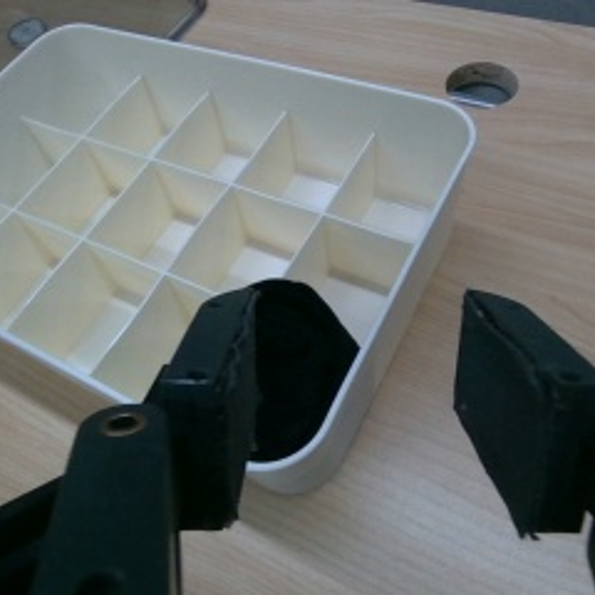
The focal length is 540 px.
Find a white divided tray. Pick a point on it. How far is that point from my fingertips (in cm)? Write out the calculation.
Where the fingertips would meet: pixel (354, 328), depth: about 11.2 cm
White divided tray: pixel (152, 172), depth: about 31.7 cm
Ahead = object depth - fingertip depth = 31.7 - 11.2 = 20.5 cm
Right of the fingertips: about -10.2 cm
Down from the fingertips: about -8.0 cm
Total distance = sqrt(ahead^2 + right^2 + down^2) = sqrt(20.5^2 + (-10.2)^2 + (-8.0)^2) = 24.3 cm
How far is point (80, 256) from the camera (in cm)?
29.1
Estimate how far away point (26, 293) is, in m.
0.336
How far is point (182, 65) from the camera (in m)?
0.334
